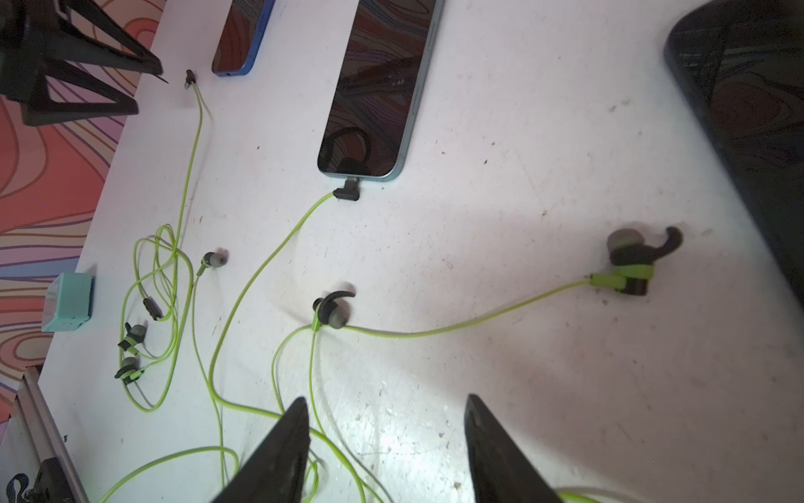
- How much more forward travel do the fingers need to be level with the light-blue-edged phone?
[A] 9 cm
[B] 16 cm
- [B] 16 cm
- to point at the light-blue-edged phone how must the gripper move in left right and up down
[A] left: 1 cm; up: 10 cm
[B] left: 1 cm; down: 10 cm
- [A] left: 1 cm; up: 10 cm
